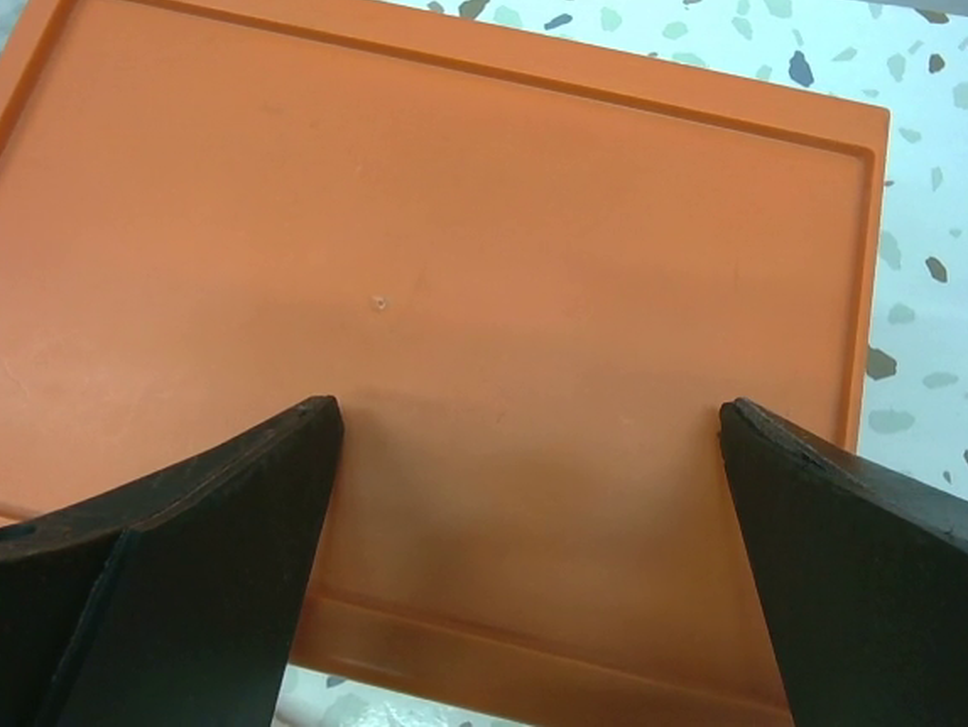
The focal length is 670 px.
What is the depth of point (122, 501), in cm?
8.9
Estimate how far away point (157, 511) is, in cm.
8.5
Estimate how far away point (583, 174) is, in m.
0.169
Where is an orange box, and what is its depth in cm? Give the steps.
Pixel: (451, 254)
Opposite edges: (332, 670), (470, 22)
Size in pixels = sqrt((470 - 332)^2 + (670 - 22)^2) = 663 px
Physical size: about 16.0 cm
Distance from the camera = focal length * physical size / size in pixels = 670 * 16.0 / 663 = 16.2 cm
